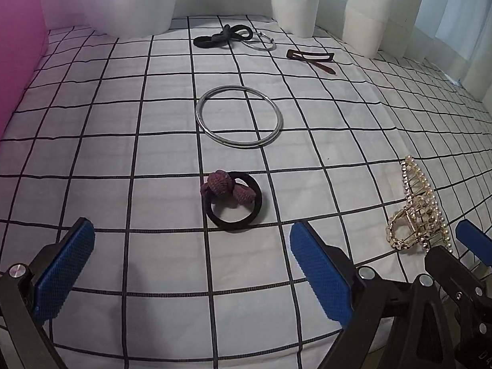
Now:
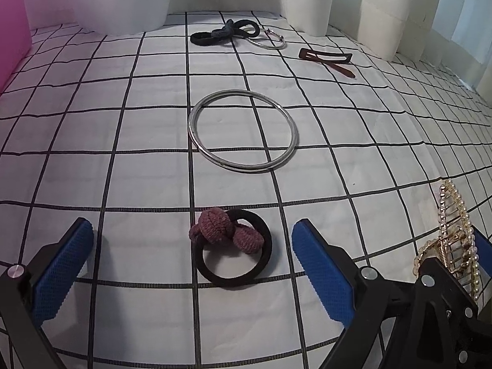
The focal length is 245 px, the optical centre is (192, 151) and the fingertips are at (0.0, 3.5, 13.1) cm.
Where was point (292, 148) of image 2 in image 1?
[278, 131]
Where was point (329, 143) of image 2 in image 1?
[308, 127]
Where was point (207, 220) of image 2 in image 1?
[214, 178]
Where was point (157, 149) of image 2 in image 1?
[171, 131]
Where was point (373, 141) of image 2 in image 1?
[347, 126]
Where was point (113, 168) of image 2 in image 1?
[138, 146]
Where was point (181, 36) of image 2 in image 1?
[185, 39]
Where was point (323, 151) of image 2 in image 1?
[303, 133]
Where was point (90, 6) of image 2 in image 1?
[104, 12]
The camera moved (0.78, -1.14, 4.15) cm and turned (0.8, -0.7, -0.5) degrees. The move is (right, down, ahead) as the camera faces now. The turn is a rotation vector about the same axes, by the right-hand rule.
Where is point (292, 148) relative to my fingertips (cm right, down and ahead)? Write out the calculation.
Match in image 1: (278, 131)
Lens distortion: too large to triangulate
Depth ≈ 14.4 cm
Right of the camera ≈ 6.3 cm
Down from the camera ≈ -0.1 cm
Offset = (right, down, depth) - fingertips = (6.3, -0.1, 14.4) - (0.0, 3.5, 13.1) = (6.3, -3.6, 1.3) cm
If I closed now, would that point be between the fingertips? no
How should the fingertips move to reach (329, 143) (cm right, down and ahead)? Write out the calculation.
Match in image 1: (308, 127)
Lens distortion: too large to triangulate
Depth ≈ 14.8 cm
Right of the camera ≈ 9.3 cm
Down from the camera ≈ -0.5 cm
Offset = (right, down, depth) - fingertips = (9.3, -0.5, 14.8) - (0.0, 3.5, 13.1) = (9.3, -4.0, 1.7) cm
If I closed now, would that point be between the fingertips? no
